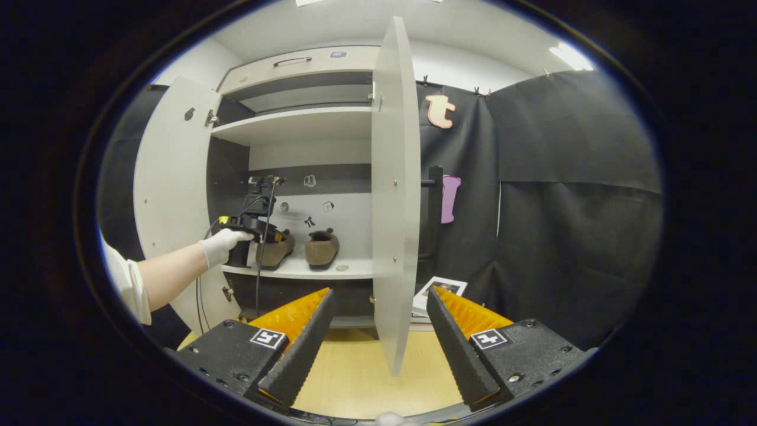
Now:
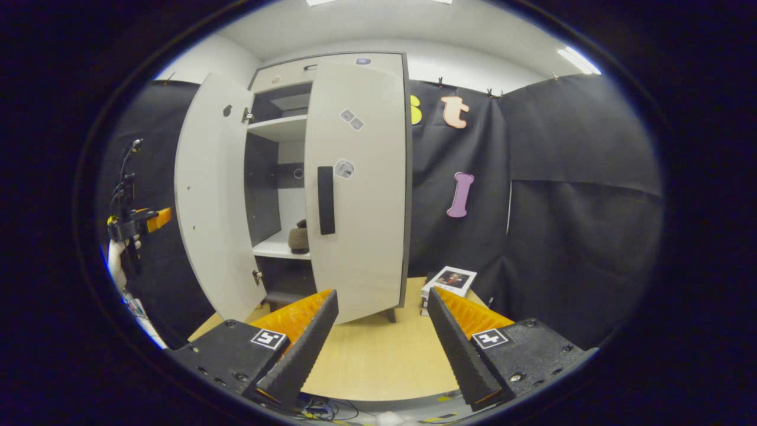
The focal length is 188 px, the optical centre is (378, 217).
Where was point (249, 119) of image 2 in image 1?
[214, 122]
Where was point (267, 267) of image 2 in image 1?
[238, 284]
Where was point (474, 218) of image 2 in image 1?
[461, 223]
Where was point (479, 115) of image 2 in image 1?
[466, 114]
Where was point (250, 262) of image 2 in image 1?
[219, 278]
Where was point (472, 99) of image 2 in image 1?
[458, 98]
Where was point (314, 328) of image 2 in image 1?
on the gripper
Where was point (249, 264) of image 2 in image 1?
[218, 281]
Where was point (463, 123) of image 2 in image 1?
[449, 123]
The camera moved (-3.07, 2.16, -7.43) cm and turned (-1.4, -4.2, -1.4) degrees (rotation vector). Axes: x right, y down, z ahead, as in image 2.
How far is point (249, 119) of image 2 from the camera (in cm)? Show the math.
Match in image 1: (214, 122)
Lens distortion: too large to triangulate
Depth by eye ≈ 40.7 cm
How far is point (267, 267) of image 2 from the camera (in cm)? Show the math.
Match in image 1: (238, 284)
Lens distortion: too large to triangulate
Depth by eye ≈ 59.3 cm
